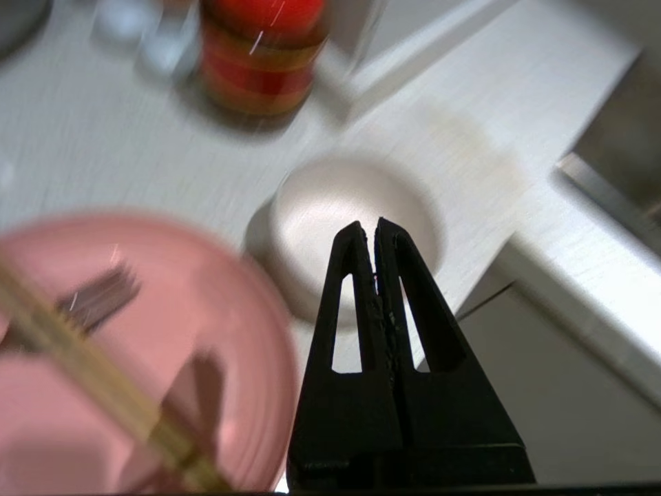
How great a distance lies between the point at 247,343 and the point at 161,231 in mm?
90

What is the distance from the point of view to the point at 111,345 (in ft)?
0.842

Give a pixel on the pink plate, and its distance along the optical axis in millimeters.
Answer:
[174,303], 272 millimeters

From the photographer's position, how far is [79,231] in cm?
27.1

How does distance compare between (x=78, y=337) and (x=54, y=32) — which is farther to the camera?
(x=54, y=32)

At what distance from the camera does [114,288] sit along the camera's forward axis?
267mm

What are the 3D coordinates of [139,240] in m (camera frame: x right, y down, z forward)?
(-0.119, -0.004, 0.279)

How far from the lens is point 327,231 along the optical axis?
33.3cm

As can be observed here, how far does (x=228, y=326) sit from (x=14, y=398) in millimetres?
113

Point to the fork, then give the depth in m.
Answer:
[18,337], 0.244 m

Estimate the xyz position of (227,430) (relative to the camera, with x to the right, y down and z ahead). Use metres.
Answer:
(-0.058, 0.102, 0.249)

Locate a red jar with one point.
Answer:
(263, 54)

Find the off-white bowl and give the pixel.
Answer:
(339, 220)

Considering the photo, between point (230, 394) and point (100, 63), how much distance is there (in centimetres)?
29.1

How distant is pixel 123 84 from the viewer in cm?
36.5

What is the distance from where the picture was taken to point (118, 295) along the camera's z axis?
26.6cm

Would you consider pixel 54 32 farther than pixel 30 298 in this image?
Yes

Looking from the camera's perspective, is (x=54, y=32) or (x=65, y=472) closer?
(x=65, y=472)

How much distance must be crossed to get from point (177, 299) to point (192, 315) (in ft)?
0.046

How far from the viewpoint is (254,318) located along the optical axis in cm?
27.3

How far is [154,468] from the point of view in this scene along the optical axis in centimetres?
23.0
